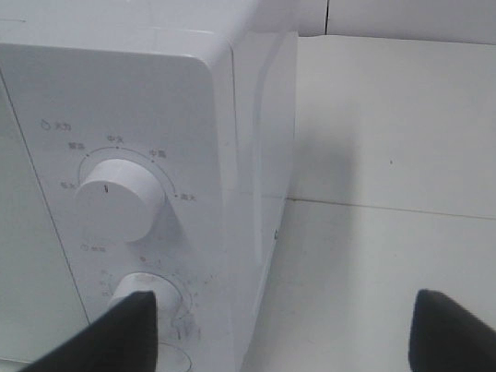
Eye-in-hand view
fingertip distance (the round button near <121, 198>): 12.0 cm.
